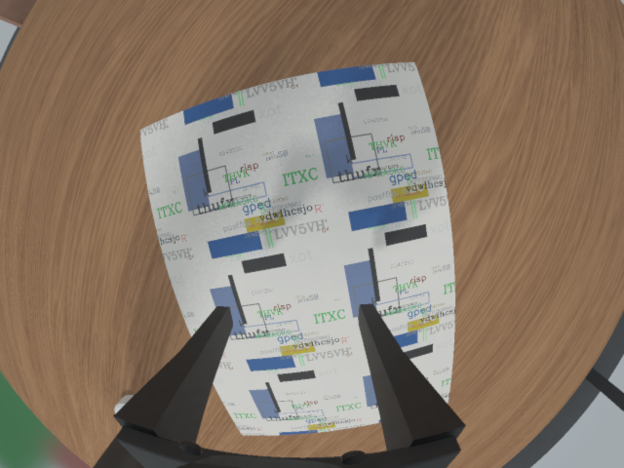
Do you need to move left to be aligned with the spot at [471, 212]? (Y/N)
N
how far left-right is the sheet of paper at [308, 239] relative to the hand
It's 0.007 m to the right.
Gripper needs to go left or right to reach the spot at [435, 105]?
Right, I think.
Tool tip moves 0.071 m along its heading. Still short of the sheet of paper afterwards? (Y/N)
N
